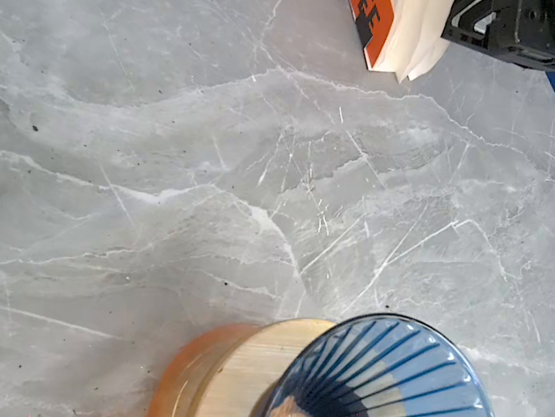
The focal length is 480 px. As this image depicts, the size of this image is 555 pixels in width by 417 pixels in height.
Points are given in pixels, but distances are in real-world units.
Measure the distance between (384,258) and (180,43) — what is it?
196 mm

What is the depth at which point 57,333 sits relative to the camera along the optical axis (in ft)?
0.83

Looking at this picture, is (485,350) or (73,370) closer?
(73,370)

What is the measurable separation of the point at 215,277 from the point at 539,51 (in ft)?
0.77

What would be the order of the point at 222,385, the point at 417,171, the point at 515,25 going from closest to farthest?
the point at 222,385 < the point at 515,25 < the point at 417,171

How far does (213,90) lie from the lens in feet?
1.08

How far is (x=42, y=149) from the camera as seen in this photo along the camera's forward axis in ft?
0.91

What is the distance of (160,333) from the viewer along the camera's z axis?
27.2 centimetres

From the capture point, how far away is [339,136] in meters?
0.36

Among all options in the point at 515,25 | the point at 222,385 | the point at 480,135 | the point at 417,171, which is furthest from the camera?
the point at 480,135

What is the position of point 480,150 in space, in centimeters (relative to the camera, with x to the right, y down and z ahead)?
(18.6, -4.8, 42.2)

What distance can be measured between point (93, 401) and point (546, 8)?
1.077 ft

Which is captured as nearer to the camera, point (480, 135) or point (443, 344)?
point (443, 344)

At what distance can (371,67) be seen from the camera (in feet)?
1.27

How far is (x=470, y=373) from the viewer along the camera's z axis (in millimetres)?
160

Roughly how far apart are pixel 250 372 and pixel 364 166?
214 millimetres

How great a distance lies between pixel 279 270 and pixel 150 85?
13.4 centimetres

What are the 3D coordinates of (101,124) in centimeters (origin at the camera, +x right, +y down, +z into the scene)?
(-9.9, -4.3, 29.2)

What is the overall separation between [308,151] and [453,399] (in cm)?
21.1

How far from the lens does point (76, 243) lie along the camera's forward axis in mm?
269

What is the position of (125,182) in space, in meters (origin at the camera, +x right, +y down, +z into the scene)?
(-0.086, -0.013, 0.288)

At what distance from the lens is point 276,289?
0.31m

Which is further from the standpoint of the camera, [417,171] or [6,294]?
[417,171]
